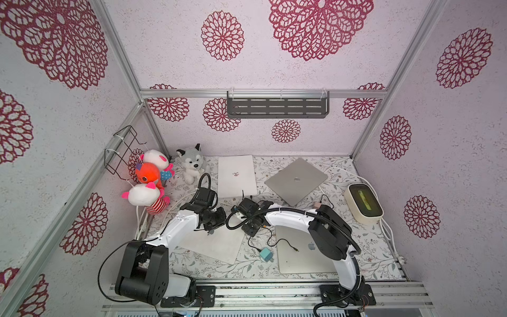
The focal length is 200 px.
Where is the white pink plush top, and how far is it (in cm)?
(155, 157), 95.2 cm
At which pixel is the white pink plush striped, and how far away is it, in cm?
(149, 195), 82.1 cm
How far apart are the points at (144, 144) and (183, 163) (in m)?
0.188
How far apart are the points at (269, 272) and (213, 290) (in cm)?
23.3
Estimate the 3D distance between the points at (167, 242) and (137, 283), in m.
0.098
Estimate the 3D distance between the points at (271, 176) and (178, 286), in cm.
72.1
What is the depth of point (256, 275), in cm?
80.7
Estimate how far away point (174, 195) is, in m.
1.067
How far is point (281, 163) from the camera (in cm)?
120.4
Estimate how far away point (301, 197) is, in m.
1.042
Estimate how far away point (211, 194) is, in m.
0.738
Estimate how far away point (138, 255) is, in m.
0.458
